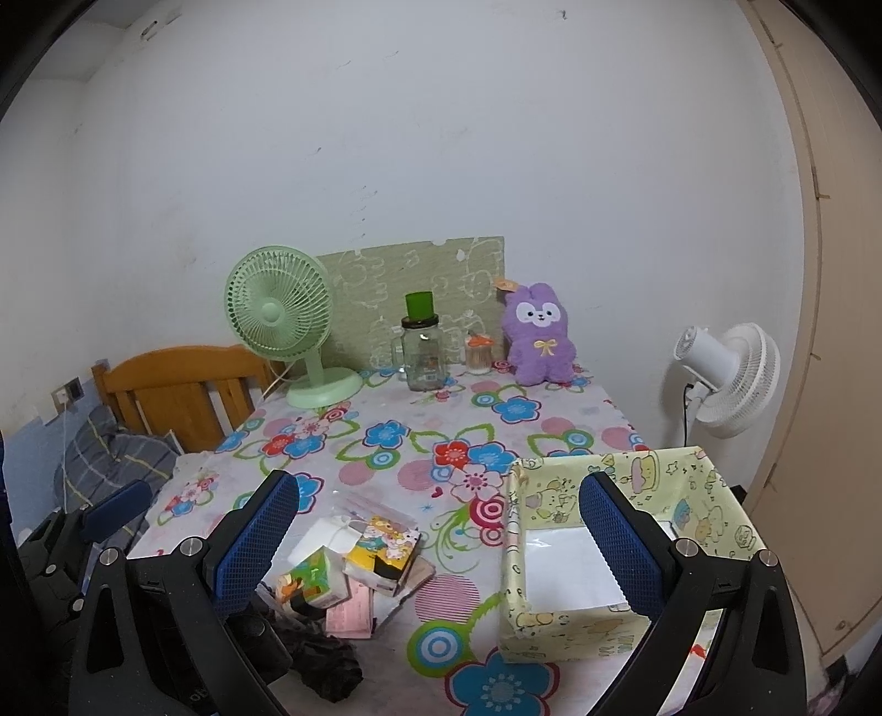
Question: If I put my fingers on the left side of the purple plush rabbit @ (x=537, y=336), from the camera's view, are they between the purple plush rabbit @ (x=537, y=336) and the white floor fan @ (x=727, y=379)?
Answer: no

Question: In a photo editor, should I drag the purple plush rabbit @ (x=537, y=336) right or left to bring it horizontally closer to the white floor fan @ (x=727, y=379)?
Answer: right

